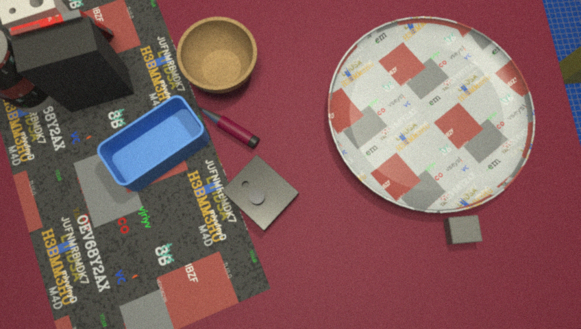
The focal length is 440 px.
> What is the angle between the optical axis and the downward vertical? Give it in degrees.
14
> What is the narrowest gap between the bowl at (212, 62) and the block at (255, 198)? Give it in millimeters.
82
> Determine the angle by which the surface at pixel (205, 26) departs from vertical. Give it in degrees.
9
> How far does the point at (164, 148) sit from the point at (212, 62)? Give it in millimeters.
126
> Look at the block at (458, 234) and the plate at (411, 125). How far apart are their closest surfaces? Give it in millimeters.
6
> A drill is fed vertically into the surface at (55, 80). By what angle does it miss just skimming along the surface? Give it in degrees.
0
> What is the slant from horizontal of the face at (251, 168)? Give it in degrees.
0
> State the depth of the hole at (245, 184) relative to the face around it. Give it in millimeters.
10
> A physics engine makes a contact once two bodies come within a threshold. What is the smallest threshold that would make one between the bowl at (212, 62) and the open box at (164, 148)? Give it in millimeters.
20
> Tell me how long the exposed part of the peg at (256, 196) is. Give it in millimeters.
13
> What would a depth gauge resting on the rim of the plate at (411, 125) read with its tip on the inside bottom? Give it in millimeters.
19
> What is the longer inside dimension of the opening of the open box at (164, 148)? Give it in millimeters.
109
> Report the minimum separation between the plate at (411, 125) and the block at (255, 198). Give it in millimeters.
65
